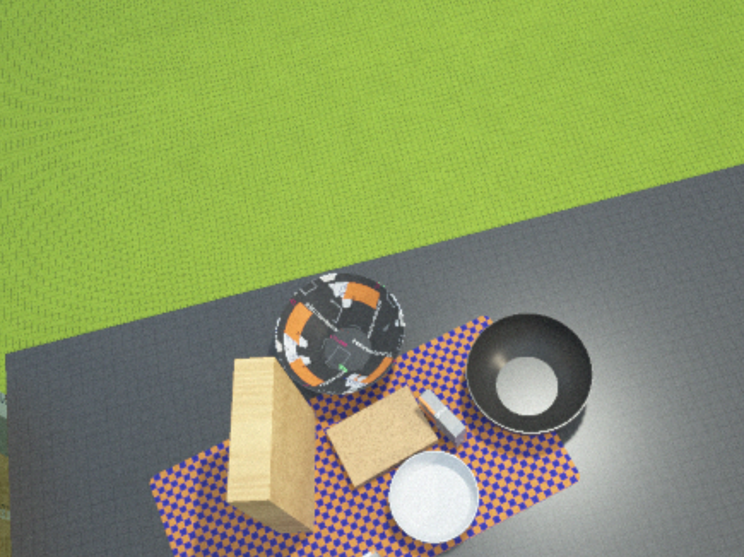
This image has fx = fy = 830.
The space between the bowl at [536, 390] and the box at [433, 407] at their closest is 1.1 in.
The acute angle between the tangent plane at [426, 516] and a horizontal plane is 0°.
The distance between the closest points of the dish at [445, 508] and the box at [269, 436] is 4.3 in.
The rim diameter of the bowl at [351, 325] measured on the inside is 7.2 in.
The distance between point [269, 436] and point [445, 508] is 12.5 in.
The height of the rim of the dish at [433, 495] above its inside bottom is 1.4 in.
